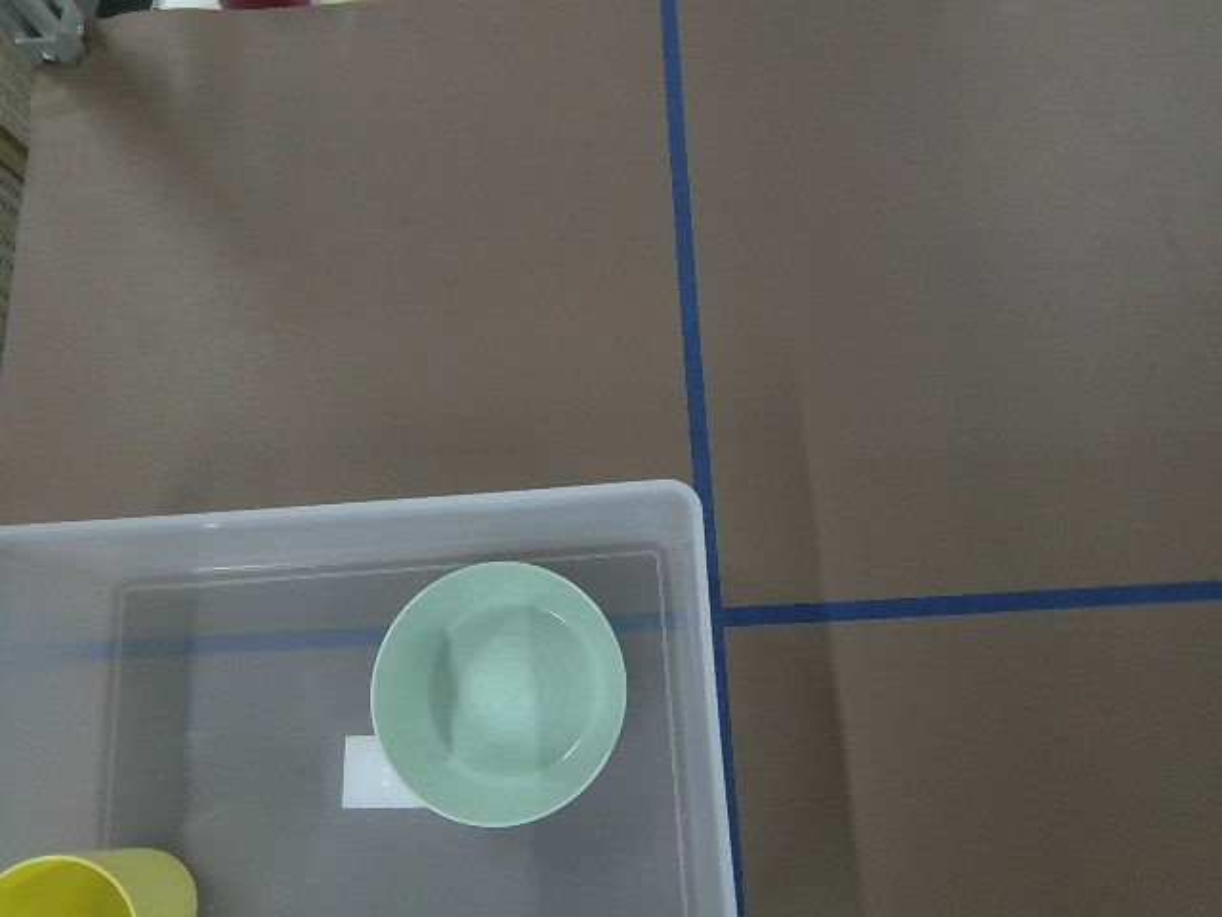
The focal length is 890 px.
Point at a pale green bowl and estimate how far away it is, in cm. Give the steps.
Location: (499, 692)
Edge pixels: (499, 562), (499, 826)
Span in pixels = 826 - 562 = 264 px
Actual span ≈ 12.7 cm
Depth = focal length · actual span / span in pixels = 890 · 12.7 / 264 = 42.8 cm
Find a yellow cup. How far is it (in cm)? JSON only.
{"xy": [88, 891], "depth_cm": 40.8}
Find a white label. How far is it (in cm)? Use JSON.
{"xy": [384, 772], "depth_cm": 44.8}
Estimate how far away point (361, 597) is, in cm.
46.9
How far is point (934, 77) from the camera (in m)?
0.533
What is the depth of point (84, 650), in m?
0.454
